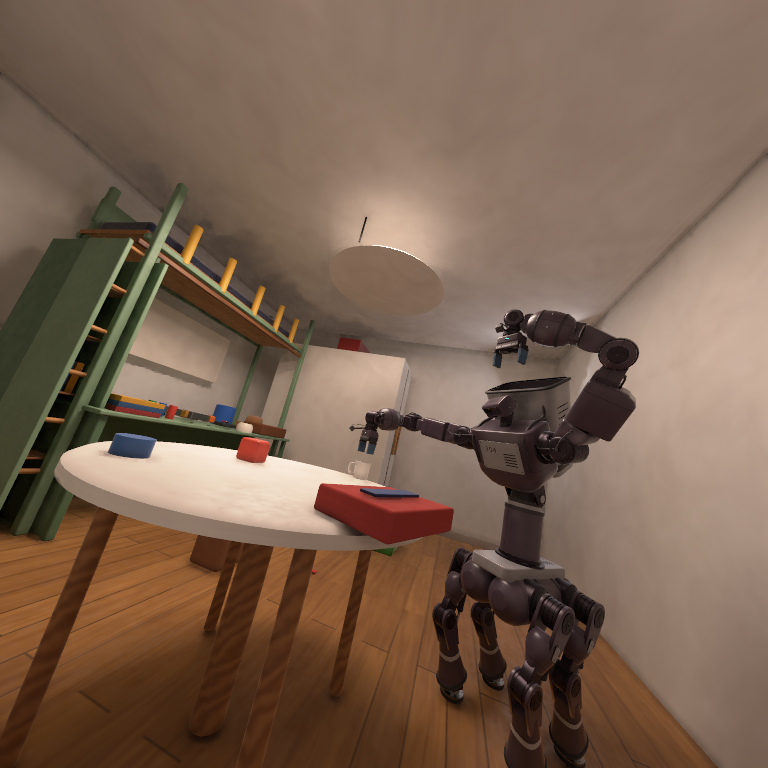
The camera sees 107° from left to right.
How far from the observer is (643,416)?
1967 millimetres

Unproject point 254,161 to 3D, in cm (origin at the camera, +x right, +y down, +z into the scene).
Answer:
(-94.0, -161.6, 204.8)

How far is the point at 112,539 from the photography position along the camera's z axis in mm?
1786

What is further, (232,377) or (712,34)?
(232,377)

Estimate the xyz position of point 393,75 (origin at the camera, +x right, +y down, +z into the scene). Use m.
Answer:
(0.047, -1.535, 1.404)

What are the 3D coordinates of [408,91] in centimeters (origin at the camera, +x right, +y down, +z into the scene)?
(12.6, -150.6, 145.2)

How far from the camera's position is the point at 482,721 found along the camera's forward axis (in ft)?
3.607

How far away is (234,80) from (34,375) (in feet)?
6.719

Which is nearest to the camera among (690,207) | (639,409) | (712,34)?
(712,34)

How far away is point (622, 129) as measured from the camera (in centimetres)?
140.6

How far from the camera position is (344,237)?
2603 mm

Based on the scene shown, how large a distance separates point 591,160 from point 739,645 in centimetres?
234.9

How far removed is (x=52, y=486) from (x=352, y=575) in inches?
77.46

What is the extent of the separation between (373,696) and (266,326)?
3.192m

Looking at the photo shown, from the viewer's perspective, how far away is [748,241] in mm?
1390

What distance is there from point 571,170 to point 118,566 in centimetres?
337.2

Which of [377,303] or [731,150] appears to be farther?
[377,303]

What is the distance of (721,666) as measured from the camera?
1.190 m

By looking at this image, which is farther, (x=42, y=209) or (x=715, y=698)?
(x=42, y=209)

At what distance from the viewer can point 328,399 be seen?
12.980ft

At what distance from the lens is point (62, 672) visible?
0.919 m

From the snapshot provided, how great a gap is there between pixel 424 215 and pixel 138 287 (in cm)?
212.0

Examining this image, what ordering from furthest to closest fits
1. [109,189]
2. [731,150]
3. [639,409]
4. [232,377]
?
1. [232,377]
2. [109,189]
3. [639,409]
4. [731,150]
